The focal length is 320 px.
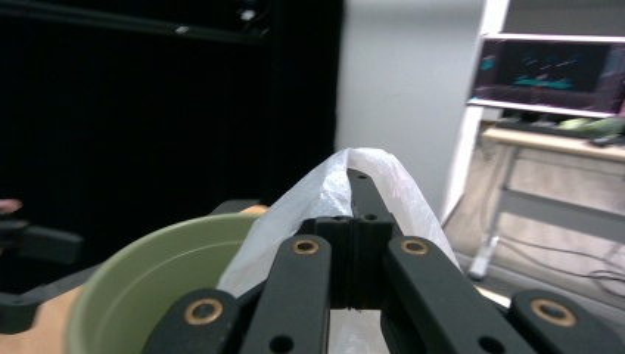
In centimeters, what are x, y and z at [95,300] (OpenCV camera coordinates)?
(-15.2, 8.7, 22.3)

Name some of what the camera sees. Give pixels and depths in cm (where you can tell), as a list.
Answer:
- bag (325,189)
- bucket (139,291): 27.2 cm

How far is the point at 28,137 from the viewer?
3.356 feet

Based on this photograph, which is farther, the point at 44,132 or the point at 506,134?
the point at 506,134

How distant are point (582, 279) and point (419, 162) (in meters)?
1.023

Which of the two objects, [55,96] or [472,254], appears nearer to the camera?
[55,96]

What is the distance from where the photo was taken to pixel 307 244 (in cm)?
7.8

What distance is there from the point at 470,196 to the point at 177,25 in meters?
2.423

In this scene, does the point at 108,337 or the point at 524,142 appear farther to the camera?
the point at 524,142

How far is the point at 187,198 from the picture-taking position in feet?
5.217

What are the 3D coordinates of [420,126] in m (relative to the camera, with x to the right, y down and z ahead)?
(0.619, -0.285, 1.817)

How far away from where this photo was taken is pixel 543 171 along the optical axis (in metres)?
3.437

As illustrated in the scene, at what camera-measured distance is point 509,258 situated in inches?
70.87

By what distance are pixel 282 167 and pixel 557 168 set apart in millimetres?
3397

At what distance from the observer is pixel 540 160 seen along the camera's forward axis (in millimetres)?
3805

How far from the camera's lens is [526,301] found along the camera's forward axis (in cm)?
6.1

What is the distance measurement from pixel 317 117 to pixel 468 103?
0.805 meters

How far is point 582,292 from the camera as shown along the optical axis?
61.48 inches
